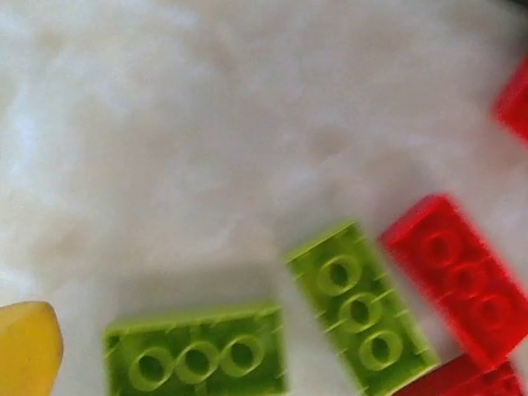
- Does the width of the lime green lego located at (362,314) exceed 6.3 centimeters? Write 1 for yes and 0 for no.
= 0
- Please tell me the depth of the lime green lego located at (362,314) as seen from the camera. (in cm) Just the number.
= 18.6
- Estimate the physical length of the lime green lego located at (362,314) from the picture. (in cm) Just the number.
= 6.3
